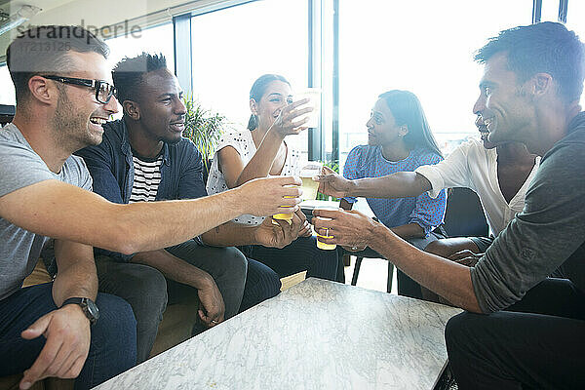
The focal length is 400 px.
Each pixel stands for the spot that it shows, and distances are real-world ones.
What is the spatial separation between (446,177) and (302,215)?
2.52ft

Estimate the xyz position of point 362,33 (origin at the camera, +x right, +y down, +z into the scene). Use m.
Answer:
(0.68, -1.57, 3.92)

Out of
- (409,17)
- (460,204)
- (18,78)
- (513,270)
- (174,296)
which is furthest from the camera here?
(409,17)

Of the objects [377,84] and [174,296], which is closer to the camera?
[174,296]

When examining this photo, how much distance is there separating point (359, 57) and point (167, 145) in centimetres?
267

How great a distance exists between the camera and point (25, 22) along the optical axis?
5293 millimetres

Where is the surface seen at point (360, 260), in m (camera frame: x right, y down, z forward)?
(0.44, 0.42, 2.60)

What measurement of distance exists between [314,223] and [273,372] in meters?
0.53

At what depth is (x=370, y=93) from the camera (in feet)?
12.8

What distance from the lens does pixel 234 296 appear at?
1.67m

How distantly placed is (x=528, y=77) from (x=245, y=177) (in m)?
1.10

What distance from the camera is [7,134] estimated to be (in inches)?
43.8

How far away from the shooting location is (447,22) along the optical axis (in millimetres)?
3486

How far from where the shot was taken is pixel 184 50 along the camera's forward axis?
16.9ft

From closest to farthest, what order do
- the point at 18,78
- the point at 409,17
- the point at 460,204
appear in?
the point at 18,78 → the point at 460,204 → the point at 409,17

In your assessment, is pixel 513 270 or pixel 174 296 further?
pixel 174 296

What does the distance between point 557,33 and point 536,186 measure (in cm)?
54

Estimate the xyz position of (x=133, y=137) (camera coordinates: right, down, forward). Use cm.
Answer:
(-71, -25, 179)

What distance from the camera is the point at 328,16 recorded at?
4.02 m

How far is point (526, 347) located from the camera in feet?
2.94

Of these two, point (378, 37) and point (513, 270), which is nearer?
point (513, 270)

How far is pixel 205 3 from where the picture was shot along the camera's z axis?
181 inches

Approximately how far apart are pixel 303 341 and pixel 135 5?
5.38m
